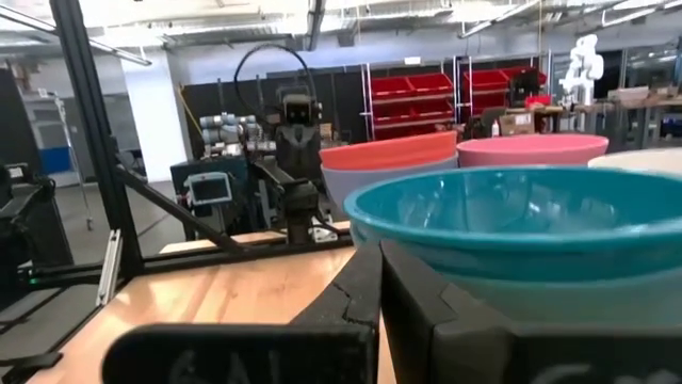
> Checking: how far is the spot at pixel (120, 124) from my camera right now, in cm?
Estimated at 468.0 cm.
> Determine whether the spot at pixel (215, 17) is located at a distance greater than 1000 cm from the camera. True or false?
False.
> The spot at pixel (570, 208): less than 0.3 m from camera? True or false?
True.
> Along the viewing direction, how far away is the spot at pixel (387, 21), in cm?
It's 429.6 cm away.
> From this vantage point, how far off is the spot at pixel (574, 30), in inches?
Maybe 167.9 in.
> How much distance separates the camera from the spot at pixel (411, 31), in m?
The camera is 4.341 m from the spot at pixel (411, 31).
